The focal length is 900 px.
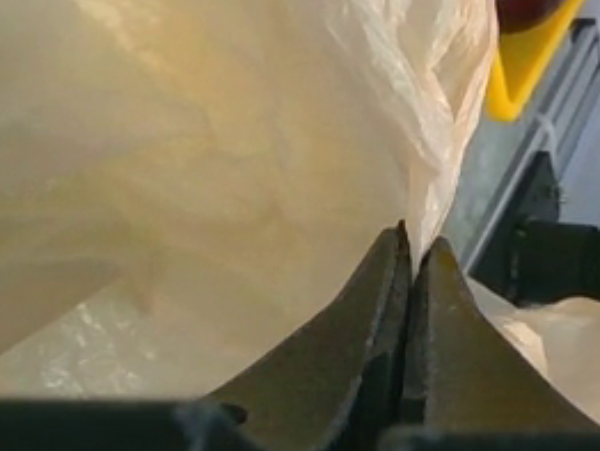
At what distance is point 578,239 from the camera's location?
629mm

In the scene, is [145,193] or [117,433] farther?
[145,193]

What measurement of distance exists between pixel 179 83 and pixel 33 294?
45 mm

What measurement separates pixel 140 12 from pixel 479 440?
0.436 ft

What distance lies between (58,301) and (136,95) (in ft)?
0.124

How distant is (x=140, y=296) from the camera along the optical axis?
0.158 m

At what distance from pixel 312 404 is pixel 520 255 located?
23.45 inches

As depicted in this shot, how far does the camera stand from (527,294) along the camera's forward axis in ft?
2.126

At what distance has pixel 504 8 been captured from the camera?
509 mm

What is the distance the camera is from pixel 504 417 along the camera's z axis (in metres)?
0.034

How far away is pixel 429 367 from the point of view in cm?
9.0

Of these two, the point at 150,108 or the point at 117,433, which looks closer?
the point at 117,433

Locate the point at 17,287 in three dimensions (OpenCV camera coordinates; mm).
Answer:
(-47, 10, 165)

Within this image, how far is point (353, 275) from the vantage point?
12.4 cm

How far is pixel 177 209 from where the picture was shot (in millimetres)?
154

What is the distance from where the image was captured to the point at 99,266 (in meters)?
0.162

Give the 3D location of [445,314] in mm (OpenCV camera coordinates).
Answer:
(17, 10, 105)

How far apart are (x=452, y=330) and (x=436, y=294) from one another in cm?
1.4

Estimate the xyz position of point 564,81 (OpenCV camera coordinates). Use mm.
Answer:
(233, -127, 764)
